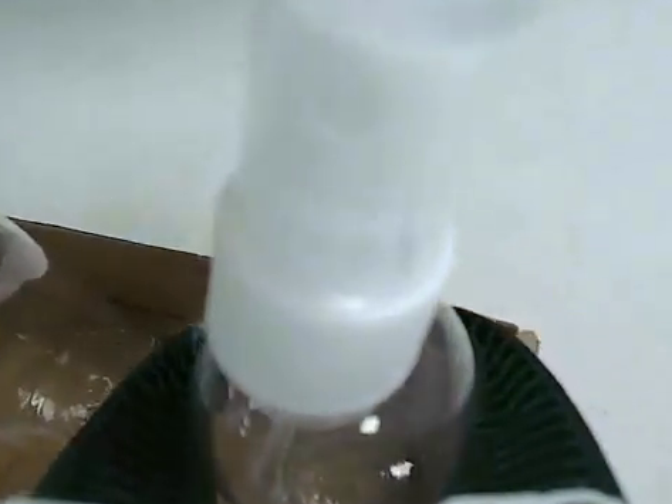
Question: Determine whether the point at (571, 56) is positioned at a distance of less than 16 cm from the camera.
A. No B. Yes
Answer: A

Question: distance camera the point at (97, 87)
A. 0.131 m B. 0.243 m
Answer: B

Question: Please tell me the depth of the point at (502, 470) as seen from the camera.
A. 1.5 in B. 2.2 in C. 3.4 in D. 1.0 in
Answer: C

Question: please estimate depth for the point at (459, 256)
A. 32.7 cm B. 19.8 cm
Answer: B

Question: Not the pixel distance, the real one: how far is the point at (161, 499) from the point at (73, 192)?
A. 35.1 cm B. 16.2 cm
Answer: B

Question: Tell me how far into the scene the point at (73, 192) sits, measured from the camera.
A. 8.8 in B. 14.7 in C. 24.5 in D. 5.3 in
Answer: A

